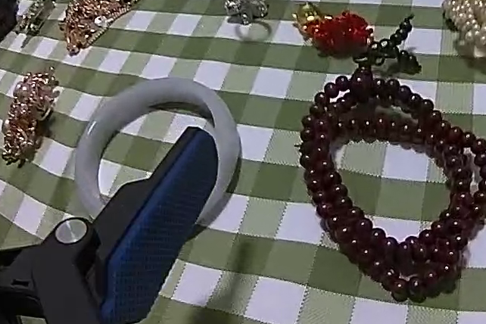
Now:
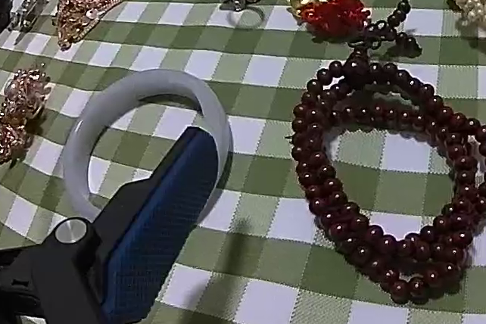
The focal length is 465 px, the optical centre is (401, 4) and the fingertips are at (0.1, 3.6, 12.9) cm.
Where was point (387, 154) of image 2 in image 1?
[388, 163]
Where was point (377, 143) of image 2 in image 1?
[379, 153]
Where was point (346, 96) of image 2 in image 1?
[351, 109]
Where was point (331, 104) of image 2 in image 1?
[337, 115]
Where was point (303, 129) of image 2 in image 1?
[311, 139]
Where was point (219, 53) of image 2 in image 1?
[228, 64]
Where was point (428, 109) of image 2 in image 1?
[427, 122]
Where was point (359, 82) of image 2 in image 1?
[363, 95]
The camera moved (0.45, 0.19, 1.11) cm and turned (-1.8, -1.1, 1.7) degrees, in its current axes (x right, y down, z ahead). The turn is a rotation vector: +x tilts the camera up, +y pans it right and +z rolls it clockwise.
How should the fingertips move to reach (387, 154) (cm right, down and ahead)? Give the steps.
In image 1: (388, 163)
Lens distortion: small
Corrected for the turn = (388, 163) rotated by (1.8, 1.1, -1.7) degrees = (401, 147)
Disparity in x = 401 - 387 = 14 px
Pixels from centre = 401 - 401 = 0 px
Depth = (focal length * move right - pixels from centre * move ahead) / disparity = (465 * 0.45 - 0 * 1.11) / 14 = (209.25 - 0) / 14 = 209.25 / 14 = 14.9 cm
Right of the camera ~ -0.5 cm
Down from the camera ~ 5.0 cm
From the fingertips = (right, down, depth) - fingertips = (-0.5, 5.0, 14.9) - (0.1, 3.6, 12.9) = (-0.6, 1.4, 2.0) cm
Between the fingers? no
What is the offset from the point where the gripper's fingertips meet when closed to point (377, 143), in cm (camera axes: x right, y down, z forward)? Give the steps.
In image 1: (379, 153)
Lens distortion: small
Corrected for the turn = (379, 153) rotated by (1.8, 1.1, -1.7) degrees = (392, 137)
Disparity in x = 392 - 377 = 15 px
Pixels from centre = 392 - 401 = -9 px
Depth = (focal length * move right - pixels from centre * move ahead) / disparity = (465 * 0.45 - (-9) * 1.11) / 15 = (209.25 - (-9.99)) / 15 = 219.24 / 15 = 14.6 cm
Right of the camera = (x - centre x) * depth / focal length = (377 - 401) * 14.6 / 465 = -0.8 cm
Down from the camera = (y - centre y) * depth / focal length = (143 - 4) * 14.6 / 465 = 4.4 cm
From the fingertips = (right, down, depth) - fingertips = (-0.8, 4.4, 14.6) - (0.1, 3.6, 12.9) = (-0.9, 0.8, 1.7) cm
Between the fingers? maybe
